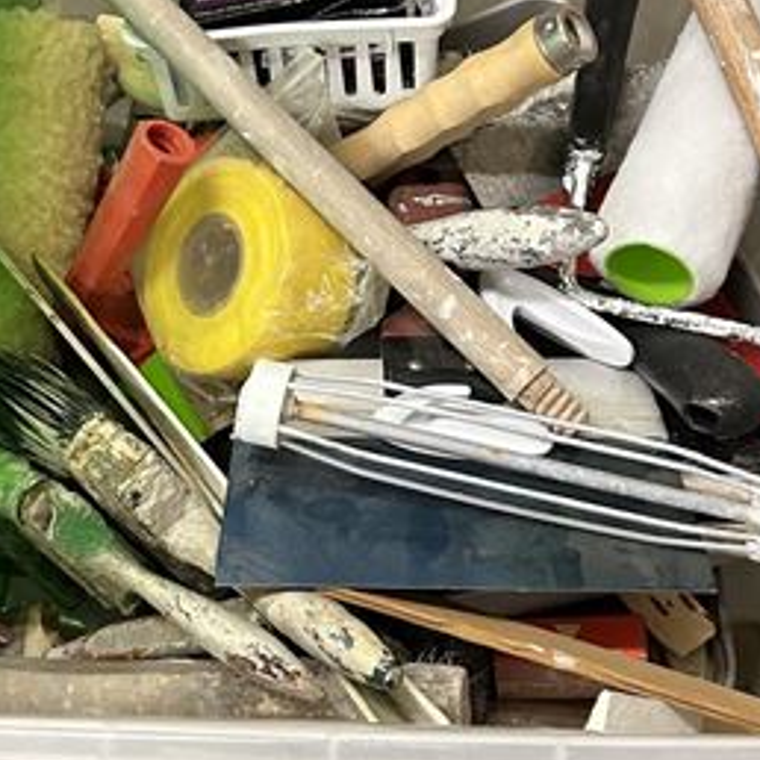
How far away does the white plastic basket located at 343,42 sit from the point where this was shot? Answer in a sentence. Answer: Along the camera's viewing axis, the white plastic basket located at 343,42 is 1.190m out.
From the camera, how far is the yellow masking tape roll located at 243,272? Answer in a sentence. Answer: The camera sees the yellow masking tape roll located at 243,272 at a depth of 1.125m.
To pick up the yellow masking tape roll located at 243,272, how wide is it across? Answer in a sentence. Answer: The physical width of the yellow masking tape roll located at 243,272 comes out to 0.108m.
